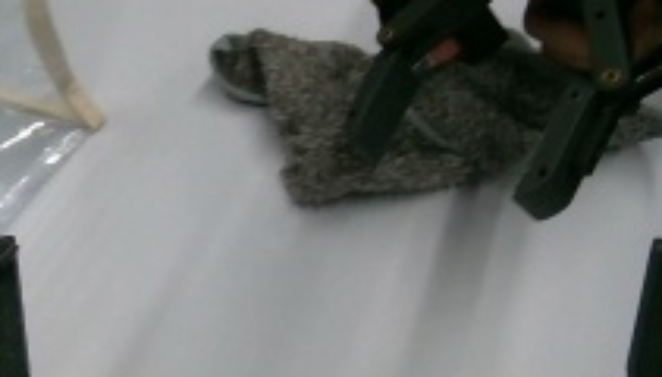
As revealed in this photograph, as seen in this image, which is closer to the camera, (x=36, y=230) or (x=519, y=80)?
(x=36, y=230)

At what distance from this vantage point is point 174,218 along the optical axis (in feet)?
1.024

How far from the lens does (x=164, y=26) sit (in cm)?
40.8

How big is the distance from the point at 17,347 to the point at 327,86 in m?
0.262

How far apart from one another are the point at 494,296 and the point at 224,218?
124mm

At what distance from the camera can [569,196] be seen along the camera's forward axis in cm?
22.3

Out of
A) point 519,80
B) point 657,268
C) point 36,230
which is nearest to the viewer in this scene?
point 657,268

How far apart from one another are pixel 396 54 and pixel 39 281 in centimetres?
17.9

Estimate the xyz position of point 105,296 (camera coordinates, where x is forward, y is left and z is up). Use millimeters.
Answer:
(283, 97, -46)

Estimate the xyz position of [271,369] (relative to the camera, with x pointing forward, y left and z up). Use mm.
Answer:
(265, 24, -71)

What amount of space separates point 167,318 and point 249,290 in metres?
0.036

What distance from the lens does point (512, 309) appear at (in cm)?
28.7

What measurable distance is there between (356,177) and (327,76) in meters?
0.065

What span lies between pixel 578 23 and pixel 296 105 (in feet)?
0.411

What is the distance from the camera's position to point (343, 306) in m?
0.286

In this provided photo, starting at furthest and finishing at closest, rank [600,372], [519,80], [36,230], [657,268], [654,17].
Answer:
[519,80] → [36,230] → [600,372] → [654,17] → [657,268]

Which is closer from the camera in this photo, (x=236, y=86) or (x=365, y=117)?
(x=365, y=117)

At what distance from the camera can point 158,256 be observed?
29.9cm

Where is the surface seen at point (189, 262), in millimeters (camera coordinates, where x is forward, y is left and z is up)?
(297, 63, -33)

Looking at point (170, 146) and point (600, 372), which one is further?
point (170, 146)

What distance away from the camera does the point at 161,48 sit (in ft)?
1.291

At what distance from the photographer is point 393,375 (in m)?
0.266

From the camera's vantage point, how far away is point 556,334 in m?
0.280
